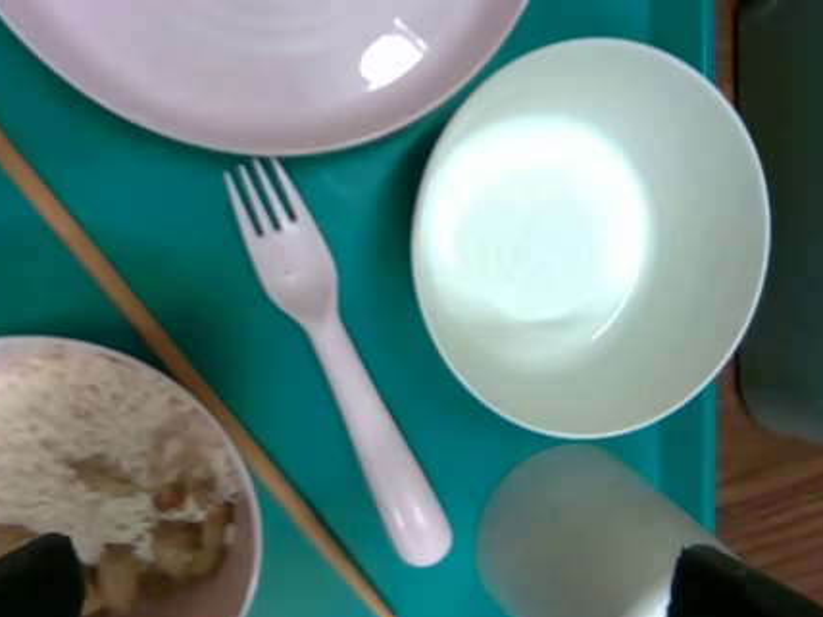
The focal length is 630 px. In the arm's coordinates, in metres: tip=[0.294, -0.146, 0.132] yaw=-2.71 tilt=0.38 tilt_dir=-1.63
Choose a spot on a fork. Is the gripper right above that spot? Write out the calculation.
Fork: pixel (289, 250)
Spot straight below the gripper: (307, 393)
Offset right in the picture ≈ -0.007 m
Offset up in the picture ≈ 0.052 m
Picture right, in the arm's axes = (cos(yaw), sin(yaw)) = (cos(-2.71), sin(-2.71)) = (-0.908, -0.418)
Picture up, in the arm's axes = (-sin(yaw), cos(yaw)) = (0.418, -0.908)
Move = offset right × picture right + offset up × picture up = -0.007 × (-0.908, -0.418) + 0.052 × (0.418, -0.908) = (0.028, -0.044) m
New position = tip + move = (0.294, -0.146) + (0.028, -0.044) = (0.322, -0.190) m
Length of the move = √(0.028² + (-0.044)²) = 0.052 m
Lined up (within 0.02 m)? 0.052 ≥ 0.02, so no
